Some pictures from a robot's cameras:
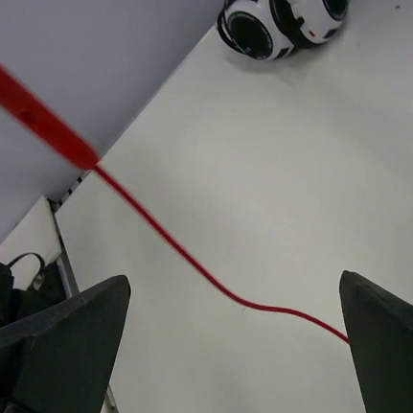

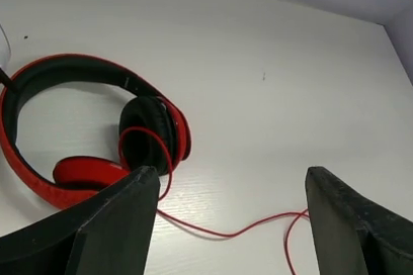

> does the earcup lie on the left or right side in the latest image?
Left.
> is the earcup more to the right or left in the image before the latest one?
Right.
